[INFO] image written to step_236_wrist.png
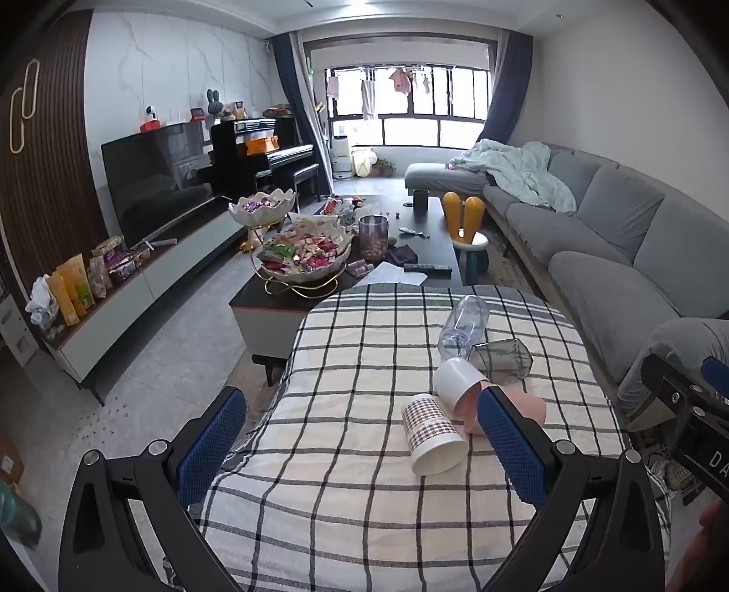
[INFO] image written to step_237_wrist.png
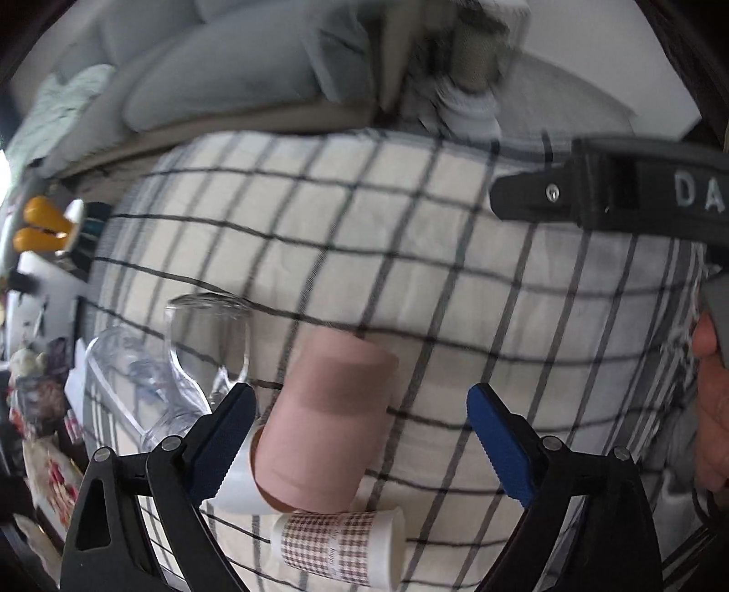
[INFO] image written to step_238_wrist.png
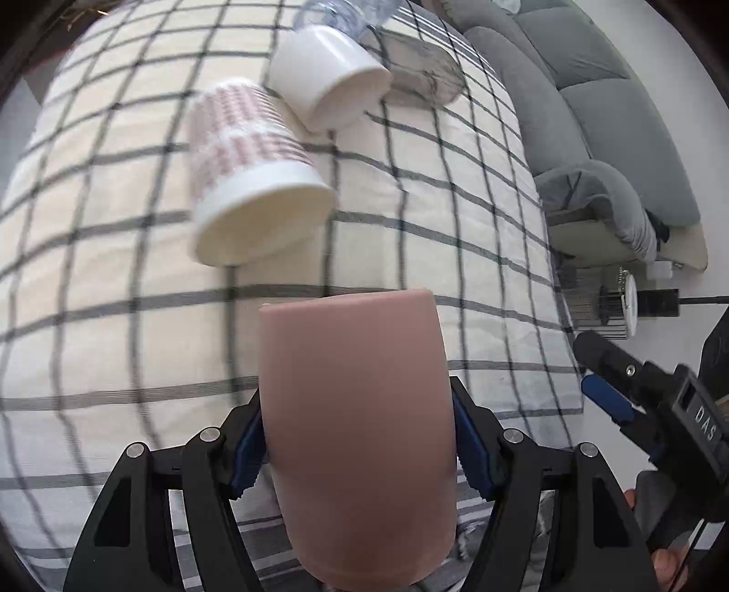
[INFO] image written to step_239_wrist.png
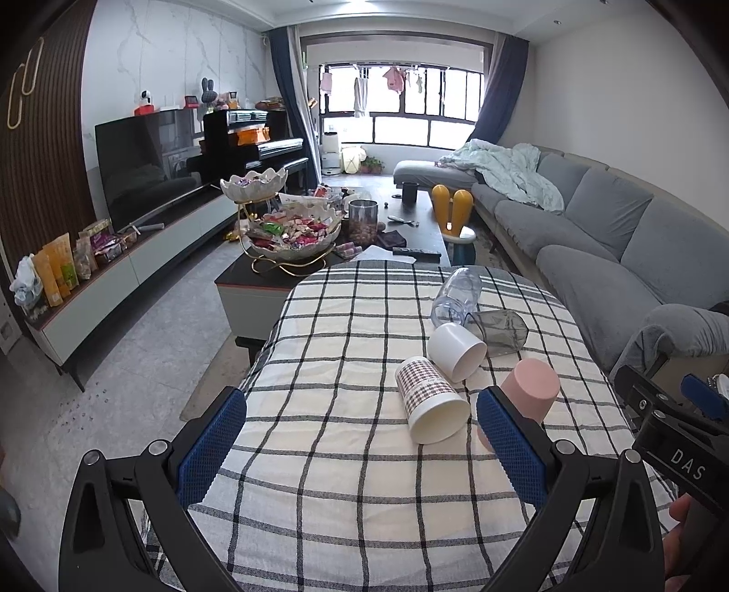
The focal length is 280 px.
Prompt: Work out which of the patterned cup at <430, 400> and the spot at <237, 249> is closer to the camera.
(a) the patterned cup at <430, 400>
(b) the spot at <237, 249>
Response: a

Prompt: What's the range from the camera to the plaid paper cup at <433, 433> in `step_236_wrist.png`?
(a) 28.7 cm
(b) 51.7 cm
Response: a

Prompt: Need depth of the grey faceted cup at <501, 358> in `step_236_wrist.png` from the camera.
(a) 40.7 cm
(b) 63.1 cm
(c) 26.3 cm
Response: a

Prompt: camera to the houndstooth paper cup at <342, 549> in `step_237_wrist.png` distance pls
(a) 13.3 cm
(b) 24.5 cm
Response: a

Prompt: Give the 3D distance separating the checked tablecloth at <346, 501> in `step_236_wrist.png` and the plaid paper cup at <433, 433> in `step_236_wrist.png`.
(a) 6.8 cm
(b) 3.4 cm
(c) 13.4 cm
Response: c

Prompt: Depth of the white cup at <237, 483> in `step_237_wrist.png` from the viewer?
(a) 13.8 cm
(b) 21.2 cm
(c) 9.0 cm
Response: a

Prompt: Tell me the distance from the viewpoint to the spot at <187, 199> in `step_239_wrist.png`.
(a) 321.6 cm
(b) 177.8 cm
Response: b

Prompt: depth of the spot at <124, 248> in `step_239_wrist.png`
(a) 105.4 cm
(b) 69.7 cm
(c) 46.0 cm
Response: a

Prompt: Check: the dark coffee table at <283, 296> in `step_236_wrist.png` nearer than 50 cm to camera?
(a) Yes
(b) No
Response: b

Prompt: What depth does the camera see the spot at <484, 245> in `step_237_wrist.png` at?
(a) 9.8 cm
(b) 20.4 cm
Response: b

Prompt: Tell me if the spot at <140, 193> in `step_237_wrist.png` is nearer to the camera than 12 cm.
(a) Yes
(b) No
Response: b

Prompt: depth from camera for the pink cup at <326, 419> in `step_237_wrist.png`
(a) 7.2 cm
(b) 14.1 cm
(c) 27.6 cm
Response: b

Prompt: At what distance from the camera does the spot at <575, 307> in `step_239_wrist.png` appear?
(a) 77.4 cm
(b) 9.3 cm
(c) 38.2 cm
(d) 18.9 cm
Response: a

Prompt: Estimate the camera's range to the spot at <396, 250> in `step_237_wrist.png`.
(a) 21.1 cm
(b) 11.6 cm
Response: a

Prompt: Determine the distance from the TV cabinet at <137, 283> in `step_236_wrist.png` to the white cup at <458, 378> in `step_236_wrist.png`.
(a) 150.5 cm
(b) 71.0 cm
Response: a

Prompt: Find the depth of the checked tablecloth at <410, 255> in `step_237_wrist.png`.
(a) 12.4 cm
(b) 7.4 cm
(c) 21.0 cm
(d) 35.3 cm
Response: c

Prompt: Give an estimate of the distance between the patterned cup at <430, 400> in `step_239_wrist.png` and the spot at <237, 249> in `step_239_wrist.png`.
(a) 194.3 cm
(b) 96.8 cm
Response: a

